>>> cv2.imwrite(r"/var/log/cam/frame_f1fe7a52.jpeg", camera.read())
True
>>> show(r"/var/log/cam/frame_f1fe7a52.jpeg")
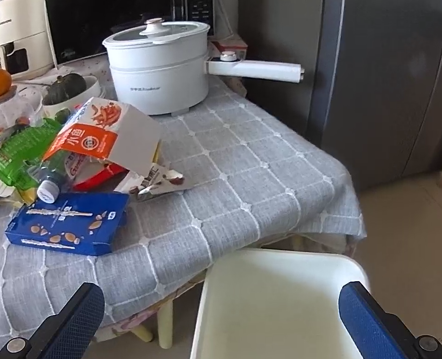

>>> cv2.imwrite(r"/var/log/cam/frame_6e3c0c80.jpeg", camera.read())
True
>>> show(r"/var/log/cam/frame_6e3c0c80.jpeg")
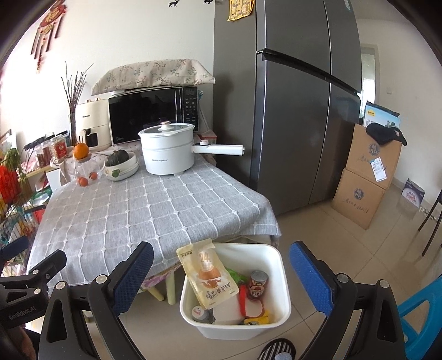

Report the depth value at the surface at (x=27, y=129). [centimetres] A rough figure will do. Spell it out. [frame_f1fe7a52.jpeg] Forty-two centimetres.
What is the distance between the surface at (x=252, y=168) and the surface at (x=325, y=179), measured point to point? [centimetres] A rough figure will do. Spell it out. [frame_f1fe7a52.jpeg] Twelve centimetres.
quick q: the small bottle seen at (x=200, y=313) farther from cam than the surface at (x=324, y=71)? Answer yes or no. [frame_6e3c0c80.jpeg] No.
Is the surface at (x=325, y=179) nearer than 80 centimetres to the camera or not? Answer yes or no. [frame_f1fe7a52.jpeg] Yes.
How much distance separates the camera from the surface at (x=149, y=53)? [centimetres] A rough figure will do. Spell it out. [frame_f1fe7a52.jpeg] Forty-nine centimetres.
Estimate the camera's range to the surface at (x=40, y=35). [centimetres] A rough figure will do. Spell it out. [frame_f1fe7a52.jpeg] Sixty-four centimetres.
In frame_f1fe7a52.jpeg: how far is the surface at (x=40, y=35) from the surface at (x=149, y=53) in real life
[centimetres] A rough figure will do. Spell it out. Forty-eight centimetres.
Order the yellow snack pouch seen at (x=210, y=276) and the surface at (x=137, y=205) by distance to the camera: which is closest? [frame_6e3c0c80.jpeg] The yellow snack pouch seen at (x=210, y=276).
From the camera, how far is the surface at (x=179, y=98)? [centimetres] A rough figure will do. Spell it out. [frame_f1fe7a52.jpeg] Fifty-seven centimetres.
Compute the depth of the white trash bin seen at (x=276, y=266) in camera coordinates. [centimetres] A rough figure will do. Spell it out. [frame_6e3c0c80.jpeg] Thirty-nine centimetres.
